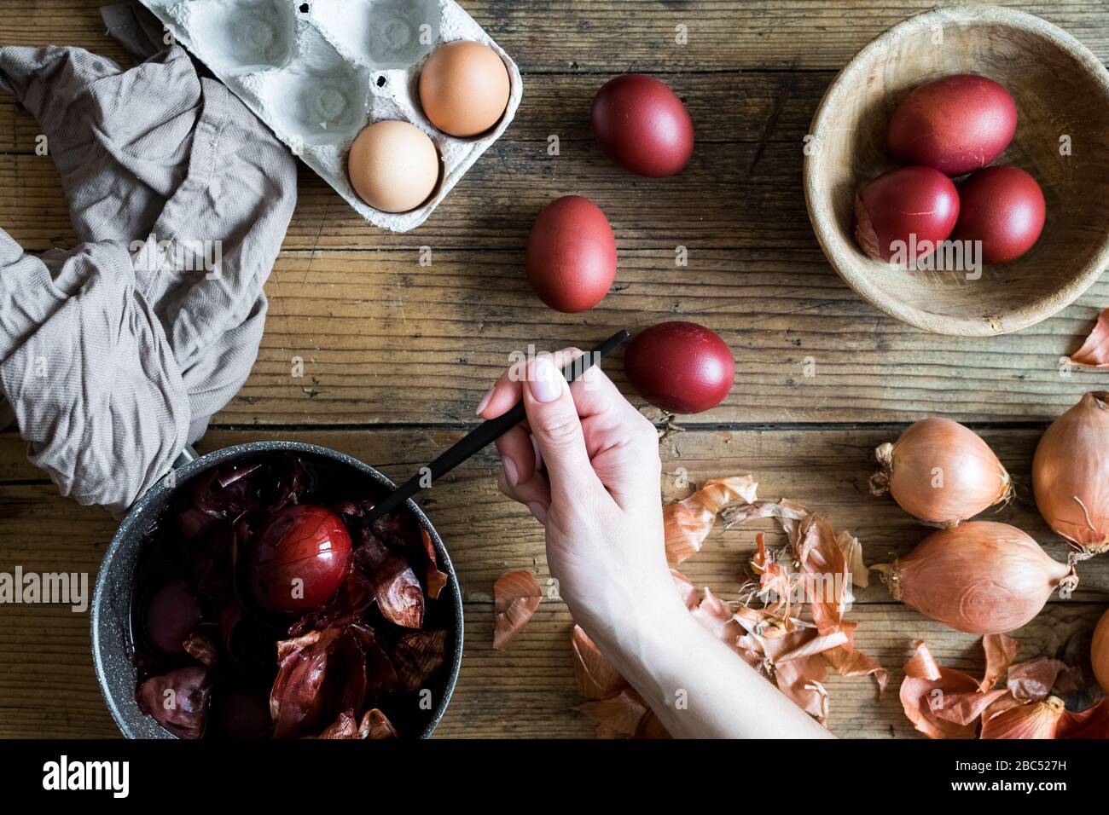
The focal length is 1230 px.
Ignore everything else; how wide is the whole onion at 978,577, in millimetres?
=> approx. 55 mm
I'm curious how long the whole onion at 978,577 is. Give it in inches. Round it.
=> approx. 4 in
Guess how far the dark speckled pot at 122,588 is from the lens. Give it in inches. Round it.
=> approx. 22 in
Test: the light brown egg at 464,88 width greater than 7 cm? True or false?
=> false
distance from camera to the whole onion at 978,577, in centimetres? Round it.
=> approx. 60 cm
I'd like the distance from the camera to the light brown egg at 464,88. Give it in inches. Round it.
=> approx. 23 in
